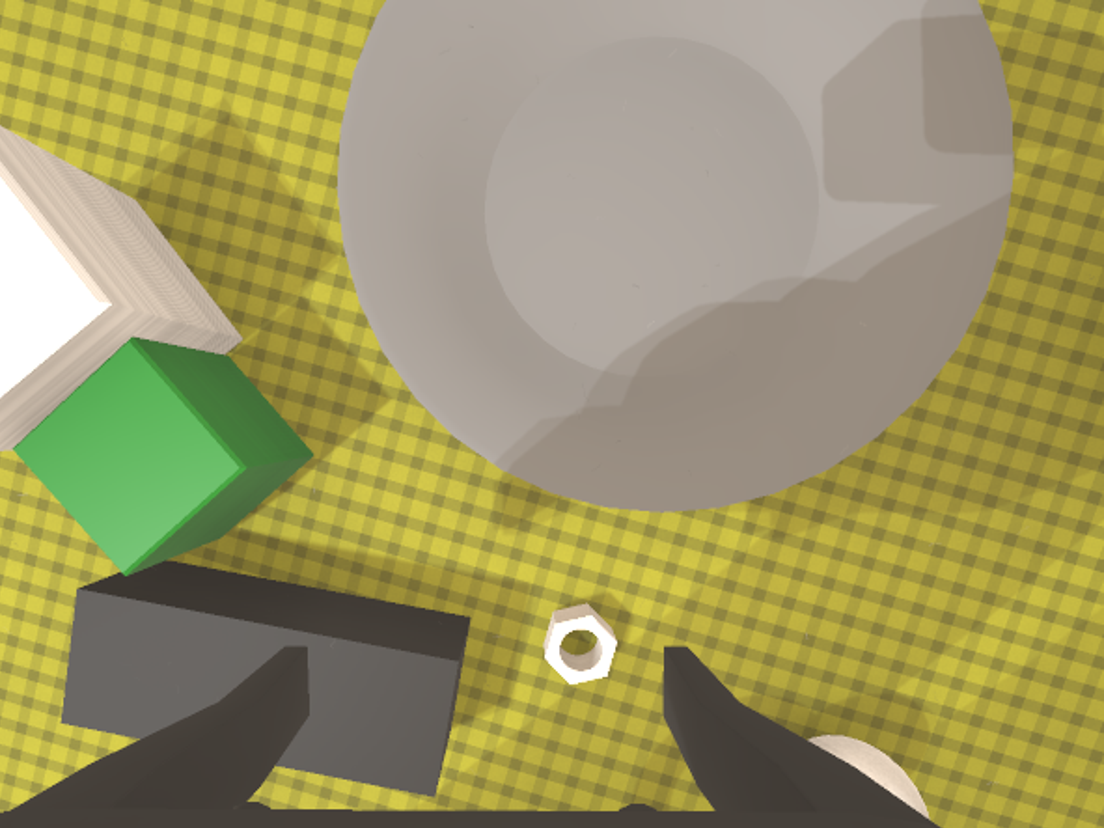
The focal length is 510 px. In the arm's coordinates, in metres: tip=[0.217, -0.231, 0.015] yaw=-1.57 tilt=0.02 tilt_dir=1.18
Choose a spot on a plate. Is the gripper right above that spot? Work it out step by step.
Plate: pixel (674, 228)
Going straight down, the gripper lands at: (500, 582)
Error right in the image ≈ 0.052 m
Error up in the image ≈ 0.108 m
Image right, in the arm's axes = (cos(yaw), sin(yaw)) = (cos(-1.57), sin(-1.57)) = (0.001, -1.000)
Image up, in the arm's axes = (-sin(yaw), cos(yaw)) = (1.000, 0.001)
Move = error right × image right + error up × image up = 0.052 × (0.001, -1.000) + 0.108 × (1.000, 0.001) = (0.108, -0.052) m
Target = tip + move = (0.217, -0.231) + (0.108, -0.052) = (0.325, -0.283) m
Distance to move = √(0.108² + (-0.052)²) = 0.120 m
Lined up (within 0.02 m)? 0.120 ≥ 0.02, so no
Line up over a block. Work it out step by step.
Block: pixel (237, 621)
Going straight down, the gripper lands at: (500, 582)
Error right in the image ≈ -0.069 m
Error up in the image ≈ -0.001 m
Image right, in the arm's axes = (cos(yaw), sin(yaw)) = (cos(-1.57), sin(-1.57)) = (0.001, -1.000)
Image up, in the arm's axes = (-sin(yaw), cos(yaw)) = (1.000, 0.001)
Move = error right × image right + error up × image up = -0.069 × (0.001, -1.000) + (-0.001) × (1.000, 0.001) = (-0.001, 0.069) m
Target = tip + move = (0.217, -0.231) + (-0.001, 0.069) = (0.216, -0.162) m
Distance to move = √((-0.001)² + 0.069²) = 0.069 m
Lined up before moving (within 0.02 m)? 0.069 ≥ 0.02, so no
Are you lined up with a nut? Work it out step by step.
Nut: pixel (586, 661)
Going straight down, the gripper lands at: (500, 582)
Error right in the image ≈ 0.026 m
Error up in the image ≈ -0.023 m
Image right, in the arm's axes = (cos(yaw), sin(yaw)) = (cos(-1.57), sin(-1.57)) = (0.001, -1.000)
Image up, in the arm's axes = (-sin(yaw), cos(yaw)) = (1.000, 0.001)
Move = error right × image right + error up × image up = 0.026 × (0.001, -1.000) + (-0.023) × (1.000, 0.001) = (-0.023, -0.026) m
Target = tip + move = (0.217, -0.231) + (-0.023, -0.026) = (0.194, -0.257) m
Distance to move = √((-0.023)² + (-0.026)²) = 0.035 m
Lined up (within 0.02 m)? 0.035 ≥ 0.02, so no
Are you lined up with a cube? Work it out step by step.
Cube: pixel (161, 452)
Going straight down, the gripper lands at: (500, 582)
Error right in the image ≈ -0.079 m
Error up in the image ≈ 0.045 m
Image right, in the arm's axes = (cos(yaw), sin(yaw)) = (cos(-1.57), sin(-1.57)) = (0.001, -1.000)
Image up, in the arm's axes = (-sin(yaw), cos(yaw)) = (1.000, 0.001)
Move = error right × image right + error up × image up = -0.079 × (0.001, -1.000) + 0.045 × (1.000, 0.001) = (0.045, 0.079) m
Target = tip + move = (0.217, -0.231) + (0.045, 0.079) = (0.262, -0.152) m
Distance to move = √(0.045² + 0.079²) = 0.091 m
Lined up (within 0.02 m)? 0.091 ≥ 0.02, so no
